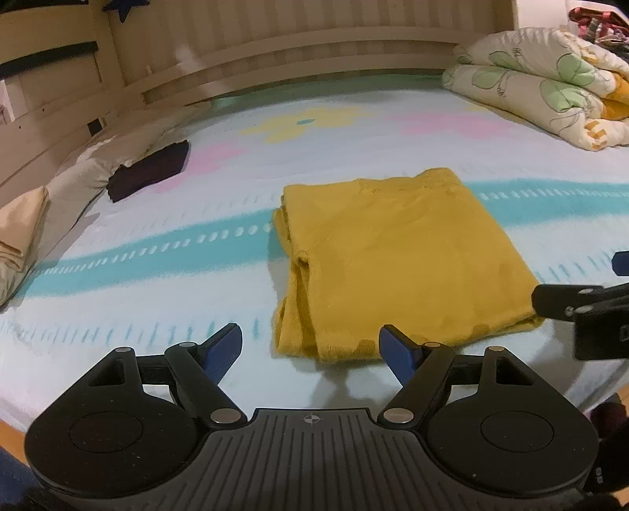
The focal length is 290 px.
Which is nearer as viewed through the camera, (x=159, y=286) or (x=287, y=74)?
(x=159, y=286)

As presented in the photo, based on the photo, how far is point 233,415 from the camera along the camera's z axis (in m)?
0.061

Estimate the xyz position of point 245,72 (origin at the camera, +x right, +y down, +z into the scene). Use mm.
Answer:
(-304, -842, 1058)

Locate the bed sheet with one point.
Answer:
(196,252)

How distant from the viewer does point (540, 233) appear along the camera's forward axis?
244 mm

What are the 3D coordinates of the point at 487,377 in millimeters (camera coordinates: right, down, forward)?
(51, 33, 71)

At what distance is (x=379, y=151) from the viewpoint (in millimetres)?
449

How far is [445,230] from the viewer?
214mm

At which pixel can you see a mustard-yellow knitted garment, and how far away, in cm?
(397, 260), 19.6 cm

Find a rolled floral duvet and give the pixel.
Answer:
(550, 87)

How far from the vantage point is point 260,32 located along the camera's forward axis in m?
0.948

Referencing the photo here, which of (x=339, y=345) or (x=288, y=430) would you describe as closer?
(x=288, y=430)

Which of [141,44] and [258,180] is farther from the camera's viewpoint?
[141,44]

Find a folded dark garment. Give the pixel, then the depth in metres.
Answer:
(151, 169), 0.594 metres

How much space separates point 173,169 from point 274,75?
0.808 m

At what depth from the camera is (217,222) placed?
35.7 centimetres

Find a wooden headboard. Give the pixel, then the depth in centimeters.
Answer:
[314,43], 98.5 centimeters

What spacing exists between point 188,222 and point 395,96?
2.461 ft

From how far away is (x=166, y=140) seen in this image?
82.6cm

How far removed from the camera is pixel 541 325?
0.559ft

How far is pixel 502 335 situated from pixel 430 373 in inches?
5.48

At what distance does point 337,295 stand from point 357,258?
3.5cm
